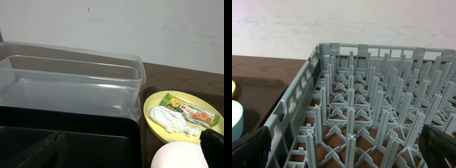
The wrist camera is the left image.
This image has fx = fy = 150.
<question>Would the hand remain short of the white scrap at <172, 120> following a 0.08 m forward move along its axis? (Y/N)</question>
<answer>Y</answer>
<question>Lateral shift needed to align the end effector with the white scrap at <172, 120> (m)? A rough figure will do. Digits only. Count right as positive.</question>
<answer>0.08</answer>
